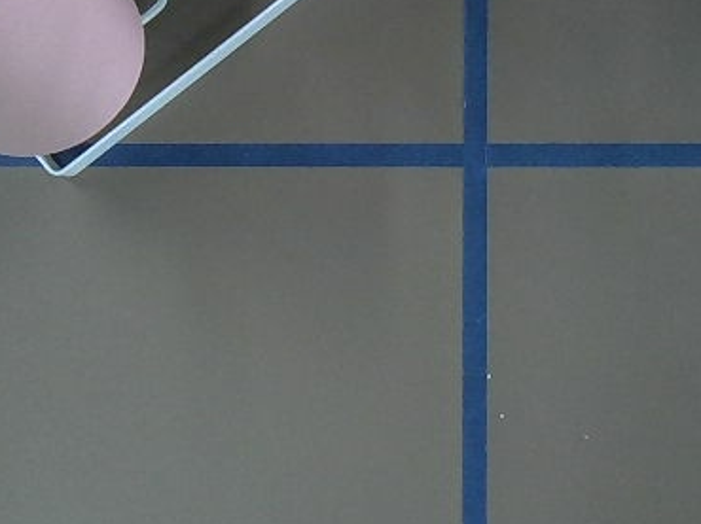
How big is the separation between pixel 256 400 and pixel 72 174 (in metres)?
0.12

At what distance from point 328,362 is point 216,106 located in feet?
0.38

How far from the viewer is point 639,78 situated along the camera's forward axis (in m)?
0.35

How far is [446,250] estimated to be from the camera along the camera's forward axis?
360 mm

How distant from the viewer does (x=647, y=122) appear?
0.35m

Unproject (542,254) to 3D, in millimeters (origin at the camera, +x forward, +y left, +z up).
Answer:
(358, -78, 3)

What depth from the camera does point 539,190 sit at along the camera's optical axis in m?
0.36

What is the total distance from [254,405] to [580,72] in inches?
7.49

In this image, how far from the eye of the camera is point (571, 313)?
1.177 ft

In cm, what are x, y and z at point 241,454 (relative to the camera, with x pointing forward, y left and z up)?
(36.6, 4.5, -7.9)

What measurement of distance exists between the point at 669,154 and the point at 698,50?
0.143 feet

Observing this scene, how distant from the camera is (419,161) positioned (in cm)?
35.9

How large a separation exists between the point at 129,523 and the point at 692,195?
0.27 meters

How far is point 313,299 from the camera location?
0.36m

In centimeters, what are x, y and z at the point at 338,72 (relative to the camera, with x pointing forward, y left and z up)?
(35.9, 0.5, 7.8)

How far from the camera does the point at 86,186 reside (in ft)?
1.20

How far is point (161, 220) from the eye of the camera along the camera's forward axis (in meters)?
0.36

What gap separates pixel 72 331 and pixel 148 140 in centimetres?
8.5
